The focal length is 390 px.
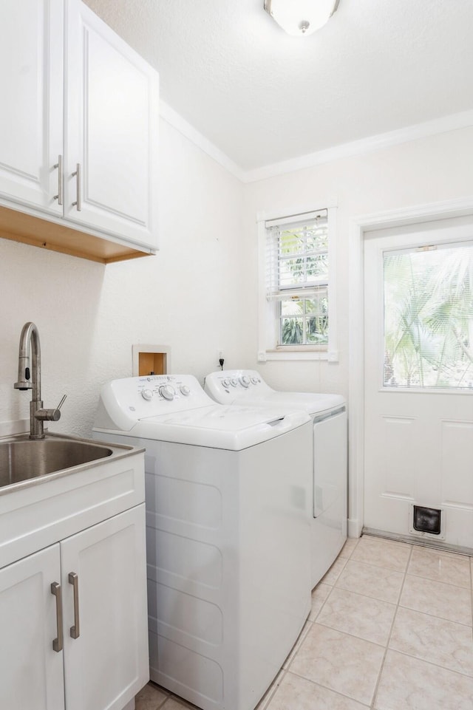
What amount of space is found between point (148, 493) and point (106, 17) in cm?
189

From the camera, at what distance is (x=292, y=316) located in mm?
2854

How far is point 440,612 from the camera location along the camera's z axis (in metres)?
1.78

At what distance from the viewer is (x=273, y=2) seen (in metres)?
1.47

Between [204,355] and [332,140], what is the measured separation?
5.30ft

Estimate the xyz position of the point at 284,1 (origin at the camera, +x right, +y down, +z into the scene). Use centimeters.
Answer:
(18, -133, 145)

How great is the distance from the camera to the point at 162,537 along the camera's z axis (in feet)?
4.47

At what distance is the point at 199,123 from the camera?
229 cm

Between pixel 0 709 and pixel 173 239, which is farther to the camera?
pixel 173 239

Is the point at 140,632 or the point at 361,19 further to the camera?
the point at 361,19

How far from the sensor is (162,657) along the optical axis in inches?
54.3

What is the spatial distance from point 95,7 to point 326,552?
268 centimetres

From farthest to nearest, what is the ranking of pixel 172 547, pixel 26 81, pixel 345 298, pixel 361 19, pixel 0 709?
pixel 345 298 → pixel 361 19 → pixel 172 547 → pixel 26 81 → pixel 0 709

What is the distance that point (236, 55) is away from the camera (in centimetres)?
177

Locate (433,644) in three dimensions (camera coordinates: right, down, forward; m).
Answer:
(0.80, 1.18, 1.57)

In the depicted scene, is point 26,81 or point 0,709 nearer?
point 0,709

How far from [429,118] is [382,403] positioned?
174cm

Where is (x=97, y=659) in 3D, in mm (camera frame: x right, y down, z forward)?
(-380, 831, 1056)

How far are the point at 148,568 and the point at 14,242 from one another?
1284mm

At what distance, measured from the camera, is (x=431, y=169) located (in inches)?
91.5

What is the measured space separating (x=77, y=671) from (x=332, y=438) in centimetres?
152

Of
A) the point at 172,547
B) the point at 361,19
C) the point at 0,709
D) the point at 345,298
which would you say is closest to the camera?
the point at 0,709

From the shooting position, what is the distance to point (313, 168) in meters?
2.68
